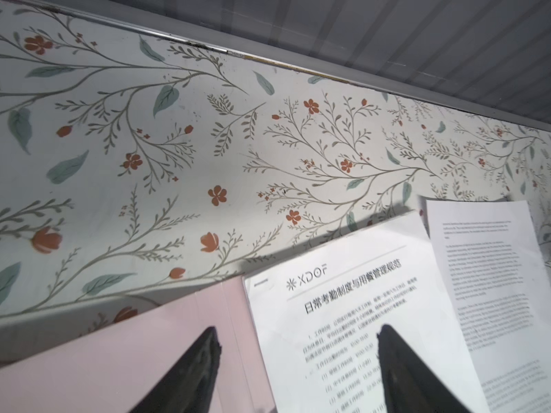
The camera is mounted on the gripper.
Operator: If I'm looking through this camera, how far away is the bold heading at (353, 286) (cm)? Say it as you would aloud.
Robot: twenty-three centimetres
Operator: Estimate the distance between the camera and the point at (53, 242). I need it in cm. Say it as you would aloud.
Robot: eighteen centimetres
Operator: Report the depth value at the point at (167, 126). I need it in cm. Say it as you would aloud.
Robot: twenty-two centimetres
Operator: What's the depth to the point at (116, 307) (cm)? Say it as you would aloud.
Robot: eighteen centimetres
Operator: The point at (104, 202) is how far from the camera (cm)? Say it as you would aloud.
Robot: nineteen centimetres
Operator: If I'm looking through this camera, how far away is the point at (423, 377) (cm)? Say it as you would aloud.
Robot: six centimetres
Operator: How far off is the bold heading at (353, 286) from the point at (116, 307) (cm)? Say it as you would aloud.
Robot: twenty centimetres
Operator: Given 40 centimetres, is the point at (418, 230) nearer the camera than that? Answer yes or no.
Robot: yes
